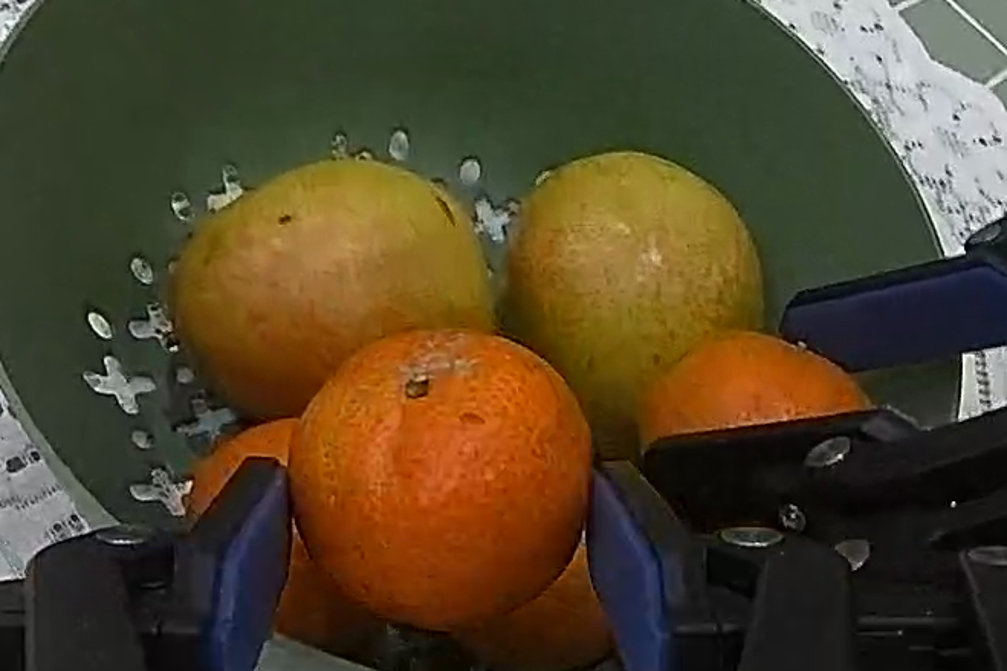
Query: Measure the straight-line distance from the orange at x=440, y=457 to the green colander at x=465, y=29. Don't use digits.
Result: Seventeen centimetres
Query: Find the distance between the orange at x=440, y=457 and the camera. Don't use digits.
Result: Fourteen centimetres
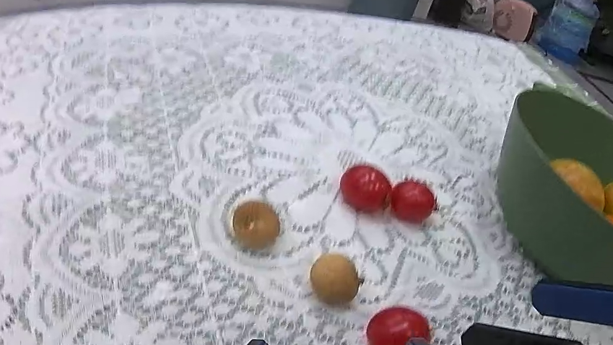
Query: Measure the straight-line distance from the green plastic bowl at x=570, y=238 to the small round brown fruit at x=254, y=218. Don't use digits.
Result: Twenty centimetres
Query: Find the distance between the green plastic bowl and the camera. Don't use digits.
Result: Twenty-seven centimetres
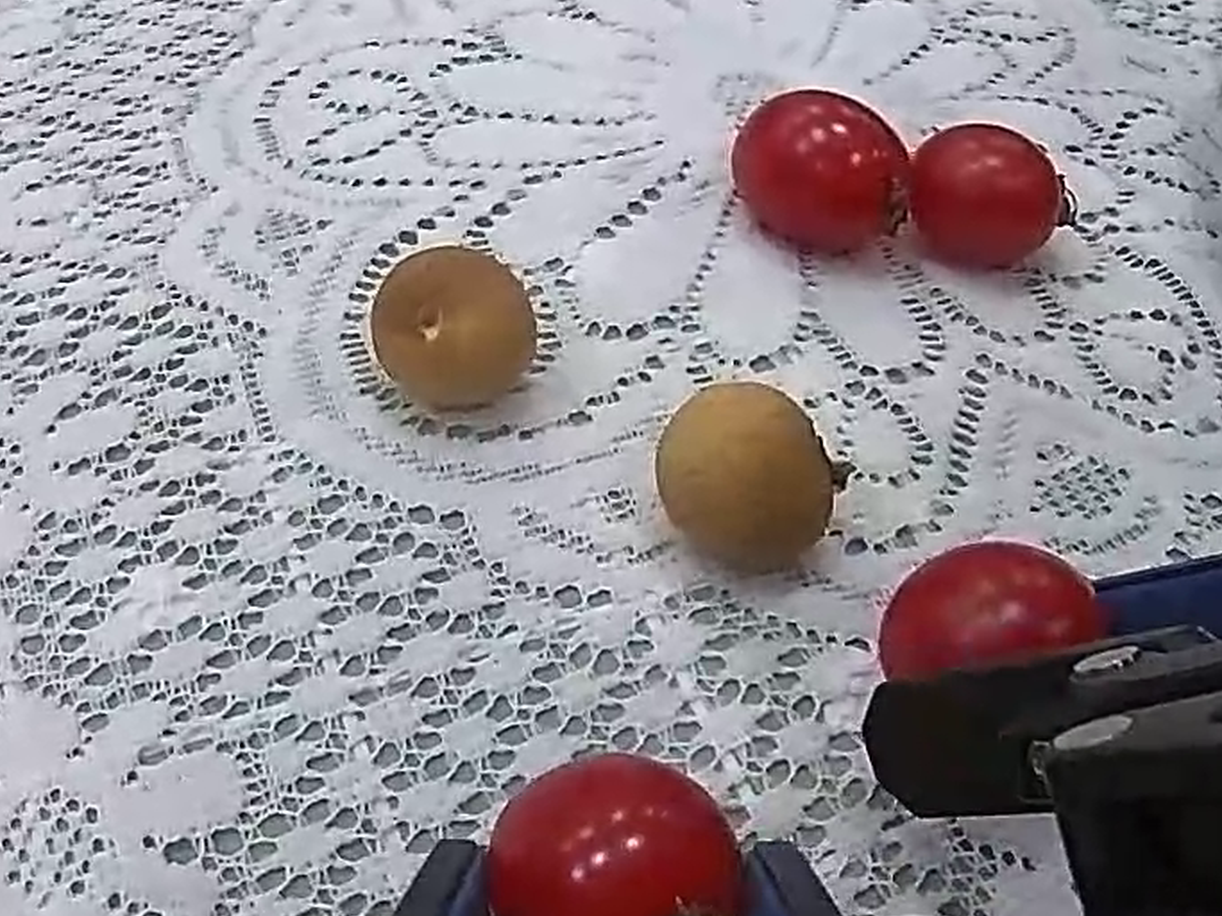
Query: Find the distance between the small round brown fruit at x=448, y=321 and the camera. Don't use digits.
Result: Twenty-one centimetres
